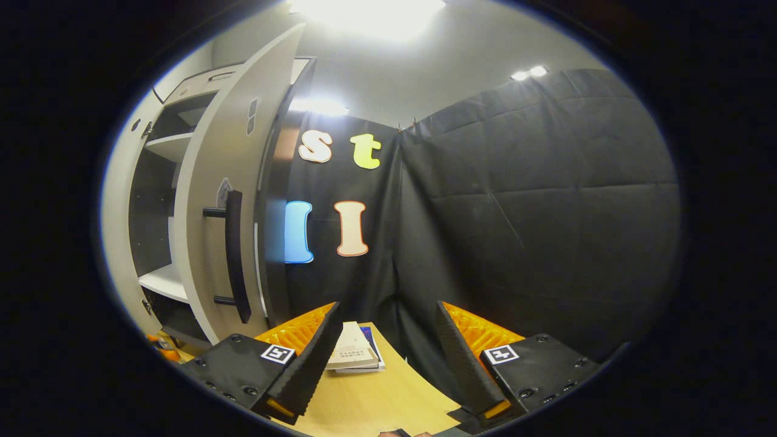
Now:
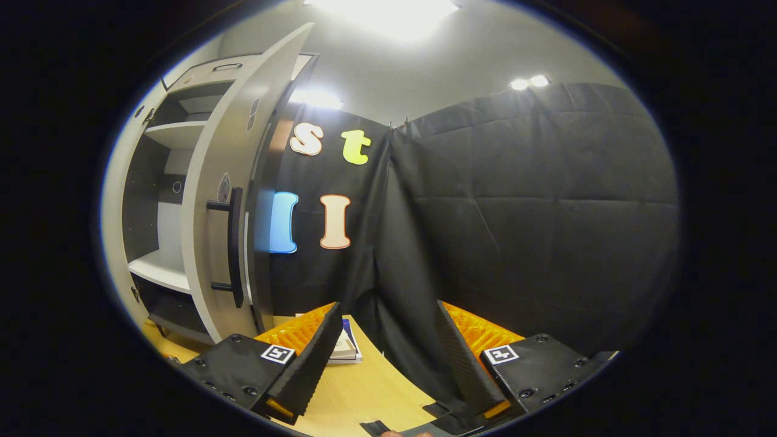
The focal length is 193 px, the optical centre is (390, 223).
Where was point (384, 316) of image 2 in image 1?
[407, 322]
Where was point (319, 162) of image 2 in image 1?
[330, 169]
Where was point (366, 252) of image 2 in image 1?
[385, 257]
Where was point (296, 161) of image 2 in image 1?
[306, 169]
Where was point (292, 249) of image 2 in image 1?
[309, 258]
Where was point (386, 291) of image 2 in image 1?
[408, 297]
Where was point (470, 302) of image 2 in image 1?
[497, 302]
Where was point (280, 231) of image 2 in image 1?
[295, 241]
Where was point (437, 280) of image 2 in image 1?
[460, 281]
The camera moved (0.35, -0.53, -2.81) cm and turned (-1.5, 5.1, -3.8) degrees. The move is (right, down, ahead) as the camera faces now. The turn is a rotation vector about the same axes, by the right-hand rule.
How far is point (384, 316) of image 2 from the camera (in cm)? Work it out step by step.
Match in image 1: (407, 322)
Lens distortion: too large to triangulate
Depth by eye ≈ 97.5 cm
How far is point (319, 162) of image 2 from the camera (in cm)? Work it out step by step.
Match in image 1: (330, 169)
Lens distortion: too large to triangulate
Depth by eye ≈ 95.3 cm
